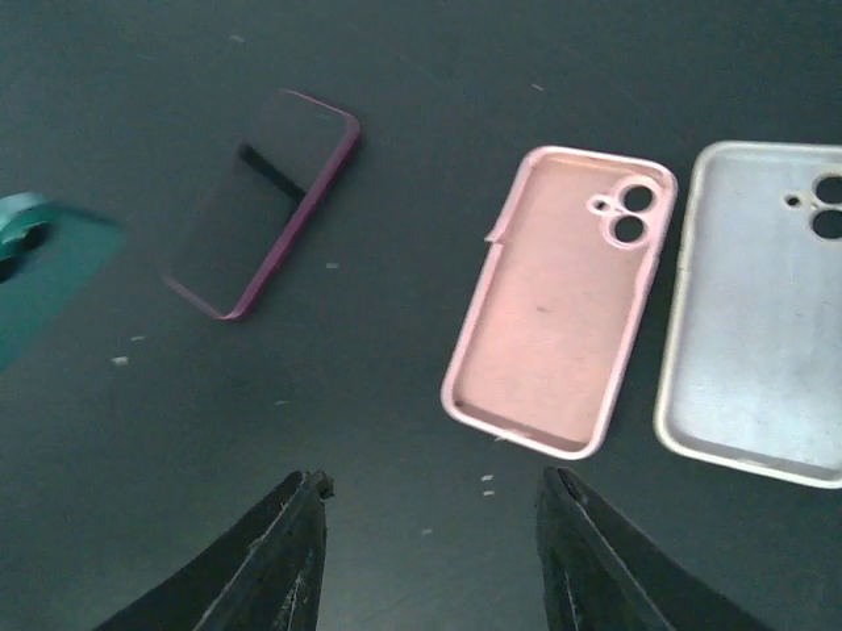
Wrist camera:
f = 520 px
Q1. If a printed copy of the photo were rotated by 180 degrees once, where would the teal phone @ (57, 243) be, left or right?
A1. right

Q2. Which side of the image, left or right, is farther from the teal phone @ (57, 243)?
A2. right

